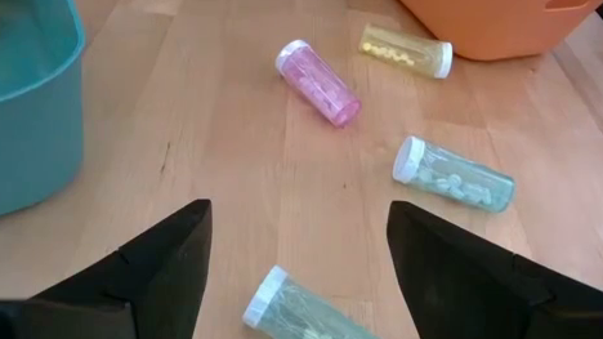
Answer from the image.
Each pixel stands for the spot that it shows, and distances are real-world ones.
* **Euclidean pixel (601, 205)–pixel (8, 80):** 0.389 m.
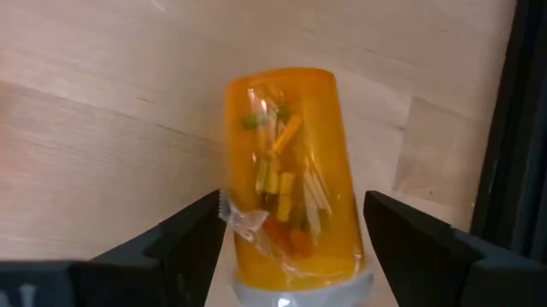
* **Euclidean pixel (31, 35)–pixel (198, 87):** 0.055 m.
